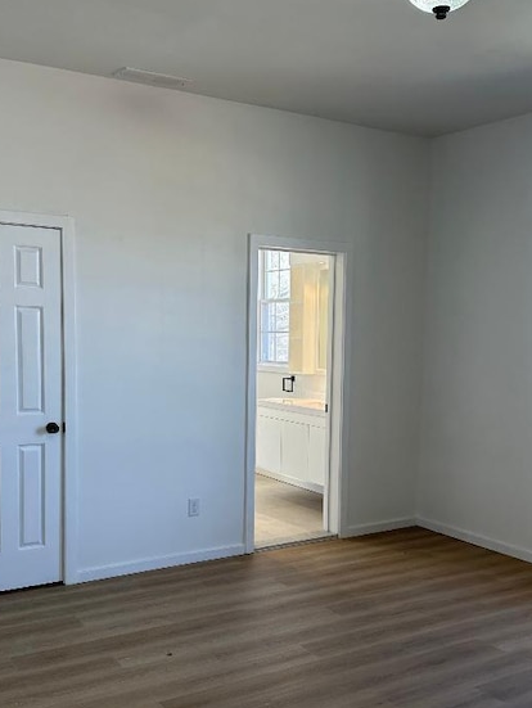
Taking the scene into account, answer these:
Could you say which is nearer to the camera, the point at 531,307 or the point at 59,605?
the point at 59,605

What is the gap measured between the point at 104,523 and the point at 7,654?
1179 mm

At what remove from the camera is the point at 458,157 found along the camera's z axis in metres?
5.75

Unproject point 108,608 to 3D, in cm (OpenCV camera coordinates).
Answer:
(-88, 142, 410)

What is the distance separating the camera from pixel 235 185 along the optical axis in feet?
16.5

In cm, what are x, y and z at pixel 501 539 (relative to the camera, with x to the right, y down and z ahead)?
(170, 133, 532)

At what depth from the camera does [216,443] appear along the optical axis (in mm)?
5005

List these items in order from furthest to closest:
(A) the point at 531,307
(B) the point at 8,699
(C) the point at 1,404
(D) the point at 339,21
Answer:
(A) the point at 531,307, (C) the point at 1,404, (D) the point at 339,21, (B) the point at 8,699

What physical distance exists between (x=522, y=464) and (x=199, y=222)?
274 cm

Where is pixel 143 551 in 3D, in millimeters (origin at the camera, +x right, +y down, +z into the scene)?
(-786, 1269, 4734)

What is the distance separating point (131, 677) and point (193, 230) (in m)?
2.74

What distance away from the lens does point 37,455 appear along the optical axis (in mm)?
4371

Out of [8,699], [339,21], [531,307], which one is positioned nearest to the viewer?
[8,699]

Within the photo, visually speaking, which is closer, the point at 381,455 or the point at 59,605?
the point at 59,605

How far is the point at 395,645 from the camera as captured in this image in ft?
12.1

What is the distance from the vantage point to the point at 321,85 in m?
4.59

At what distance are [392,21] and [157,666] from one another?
3.18 meters

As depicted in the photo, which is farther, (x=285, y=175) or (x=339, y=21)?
(x=285, y=175)

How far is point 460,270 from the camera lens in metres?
5.73

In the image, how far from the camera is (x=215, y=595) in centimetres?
433

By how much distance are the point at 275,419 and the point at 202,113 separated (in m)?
3.20

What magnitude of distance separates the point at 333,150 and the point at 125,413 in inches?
94.3

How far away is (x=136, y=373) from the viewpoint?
468 cm
